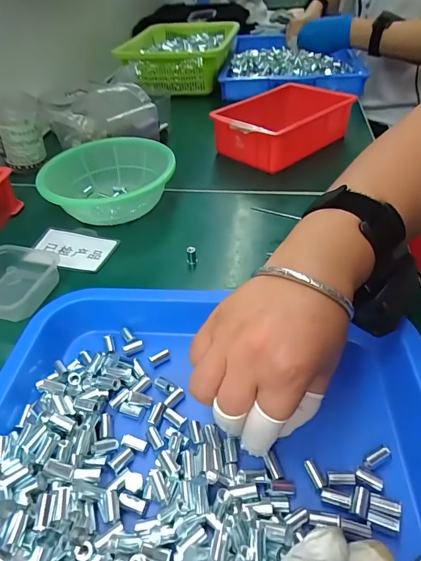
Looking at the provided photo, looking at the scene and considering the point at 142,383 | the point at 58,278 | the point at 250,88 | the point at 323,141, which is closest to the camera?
the point at 142,383

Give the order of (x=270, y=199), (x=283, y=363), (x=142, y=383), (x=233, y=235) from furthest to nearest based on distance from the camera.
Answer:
(x=270, y=199), (x=233, y=235), (x=142, y=383), (x=283, y=363)

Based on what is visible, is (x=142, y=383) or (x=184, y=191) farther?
(x=184, y=191)

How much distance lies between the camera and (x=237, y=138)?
533 millimetres

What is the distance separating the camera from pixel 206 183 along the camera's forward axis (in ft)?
1.707

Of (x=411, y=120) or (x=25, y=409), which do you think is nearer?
(x=25, y=409)

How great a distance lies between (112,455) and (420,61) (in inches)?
35.55

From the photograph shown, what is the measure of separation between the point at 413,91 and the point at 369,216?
0.856 meters

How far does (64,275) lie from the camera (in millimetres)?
396

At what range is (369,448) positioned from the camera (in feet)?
0.796

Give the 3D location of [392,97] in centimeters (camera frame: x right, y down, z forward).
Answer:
(44.2, -44.5, 90.8)

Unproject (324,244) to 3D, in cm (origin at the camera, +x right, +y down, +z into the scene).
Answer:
(7.2, -2.3, 23.7)

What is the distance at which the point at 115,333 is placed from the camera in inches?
12.84

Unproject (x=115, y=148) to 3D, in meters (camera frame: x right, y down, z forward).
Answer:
(-0.130, -0.181, 0.506)

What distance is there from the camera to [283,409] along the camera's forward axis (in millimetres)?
199

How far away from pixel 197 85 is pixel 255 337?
2.383 feet

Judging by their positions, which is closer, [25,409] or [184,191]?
[25,409]

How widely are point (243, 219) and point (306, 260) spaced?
221mm

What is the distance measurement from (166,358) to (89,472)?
10.0 centimetres

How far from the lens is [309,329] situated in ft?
0.681

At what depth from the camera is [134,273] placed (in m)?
0.405

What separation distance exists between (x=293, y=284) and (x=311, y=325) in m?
0.027

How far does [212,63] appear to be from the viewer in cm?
74.7
